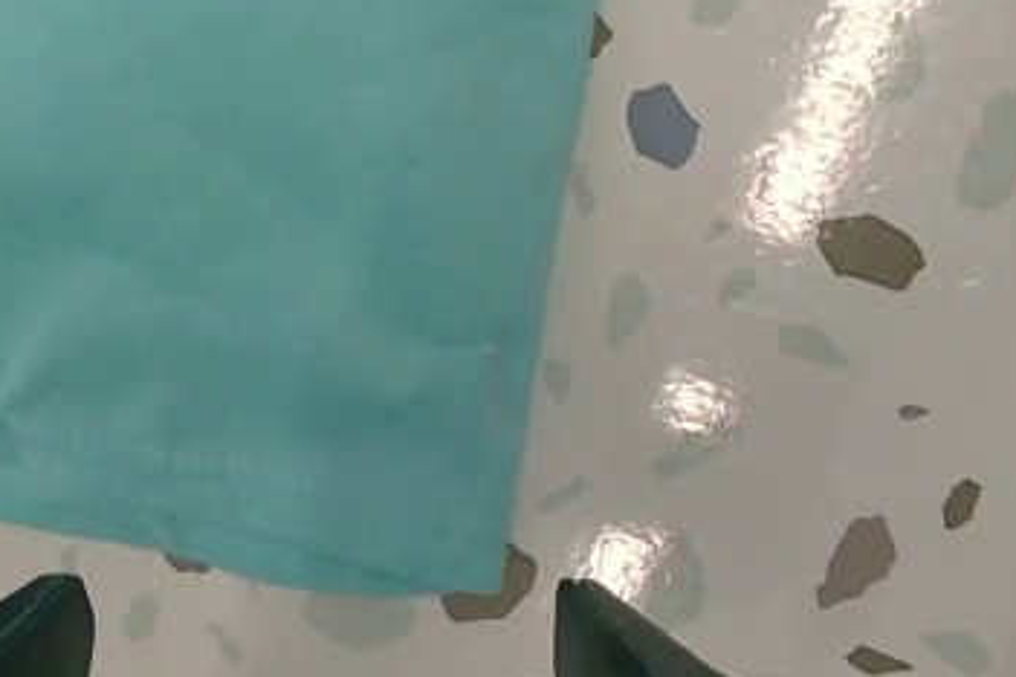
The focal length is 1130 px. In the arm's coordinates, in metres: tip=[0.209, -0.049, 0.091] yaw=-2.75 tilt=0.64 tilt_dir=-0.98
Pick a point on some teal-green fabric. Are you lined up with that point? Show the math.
Teal-green fabric: pixel (30, 117)
Spot straight below the gripper: (397, 448)
Gap right in the image ≈ -0.073 m
Gap up in the image ≈ 0.066 m
Image right, in the arm's axes = (cos(yaw), sin(yaw)) = (cos(-2.75), sin(-2.75)) = (-0.924, -0.382)
Image up, in the arm's axes = (-sin(yaw), cos(yaw)) = (0.382, -0.924)
Move = gap right * image right + gap up * image up = -0.073 * (-0.924, -0.382) + 0.066 * (0.382, -0.924) = (0.093, -0.033) m
Target = tip + move = (0.209, -0.049) + (0.093, -0.033) = (0.302, -0.082) m
Length of the move = sqrt(0.093^2 + (-0.033)^2) = 0.099 m
Lined up (within 0.02 m)? 0.099 >= 0.02, so no
